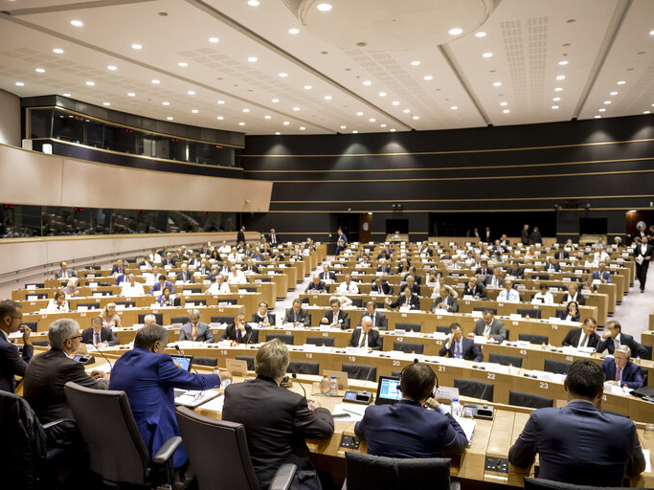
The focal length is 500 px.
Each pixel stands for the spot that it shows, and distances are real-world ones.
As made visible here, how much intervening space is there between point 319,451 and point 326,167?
22442 millimetres

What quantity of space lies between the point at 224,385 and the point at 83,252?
1538 cm

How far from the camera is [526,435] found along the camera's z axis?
2695mm

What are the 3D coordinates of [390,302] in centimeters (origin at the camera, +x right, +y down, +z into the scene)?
(136, 125, 1079)

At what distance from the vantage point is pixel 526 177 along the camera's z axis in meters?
22.3

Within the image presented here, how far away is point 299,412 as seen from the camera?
2.75m

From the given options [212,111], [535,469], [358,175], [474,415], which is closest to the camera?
[535,469]

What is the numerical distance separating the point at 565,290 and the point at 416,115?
11.4 metres

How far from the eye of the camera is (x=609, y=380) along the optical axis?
5775 millimetres

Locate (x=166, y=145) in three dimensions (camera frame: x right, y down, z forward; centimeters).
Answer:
(-698, -431, 2204)

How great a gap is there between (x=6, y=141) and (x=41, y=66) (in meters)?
3.96

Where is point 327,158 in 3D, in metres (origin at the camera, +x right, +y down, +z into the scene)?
(0.01, -4.32, 25.09)

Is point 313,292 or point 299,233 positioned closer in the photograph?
point 313,292

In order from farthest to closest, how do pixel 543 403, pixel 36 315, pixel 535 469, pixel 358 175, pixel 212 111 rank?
pixel 358 175, pixel 212 111, pixel 36 315, pixel 543 403, pixel 535 469

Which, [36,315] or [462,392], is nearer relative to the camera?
[462,392]

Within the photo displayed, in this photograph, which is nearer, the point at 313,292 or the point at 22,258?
the point at 313,292

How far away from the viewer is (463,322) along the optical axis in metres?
8.90

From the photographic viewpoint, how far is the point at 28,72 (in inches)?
564

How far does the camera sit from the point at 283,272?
15.4 meters

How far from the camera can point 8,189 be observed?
586 inches

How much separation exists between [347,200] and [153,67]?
12753 millimetres

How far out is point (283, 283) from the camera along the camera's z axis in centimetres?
1434

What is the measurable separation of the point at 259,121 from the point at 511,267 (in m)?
12.6
